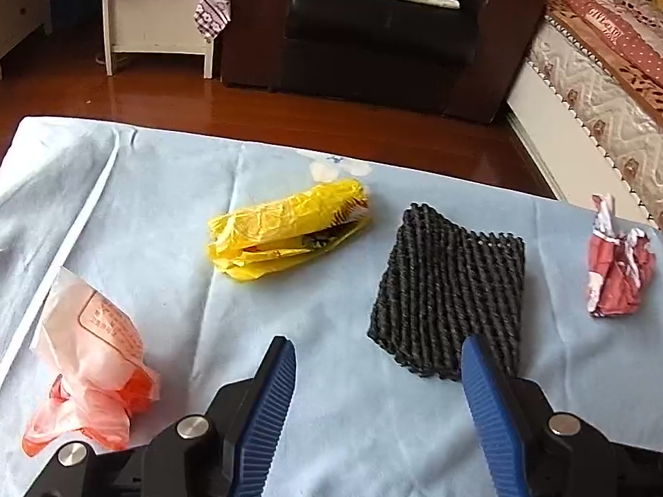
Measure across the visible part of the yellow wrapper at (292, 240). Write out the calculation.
Physical size ≈ 3.6 cm
Edge pixels: (280, 200), (300, 263)
Size in pixels = √((300 - 280)² + (263 - 200)²) = 66 px
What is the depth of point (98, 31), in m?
1.32
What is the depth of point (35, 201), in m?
0.20
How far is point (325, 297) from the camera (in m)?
0.22
